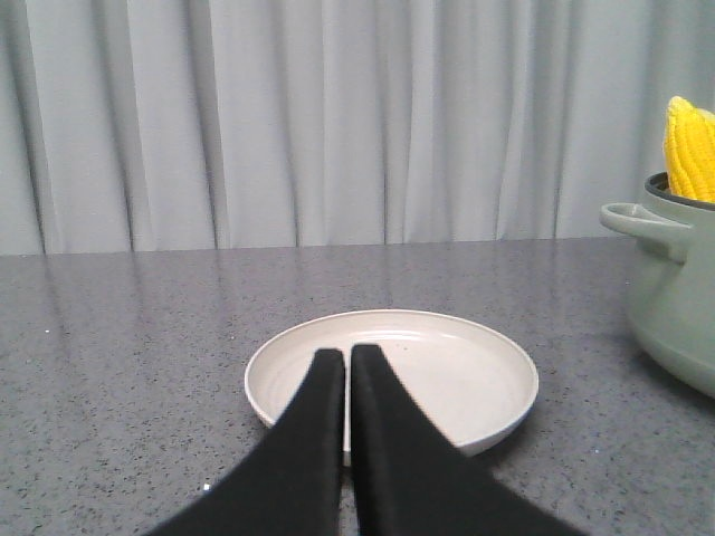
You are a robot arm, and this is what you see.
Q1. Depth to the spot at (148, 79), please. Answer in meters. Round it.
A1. 0.74

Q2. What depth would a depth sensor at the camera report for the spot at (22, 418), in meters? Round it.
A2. 0.39

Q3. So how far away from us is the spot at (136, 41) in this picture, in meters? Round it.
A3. 0.73

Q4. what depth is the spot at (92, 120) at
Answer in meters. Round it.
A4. 0.76

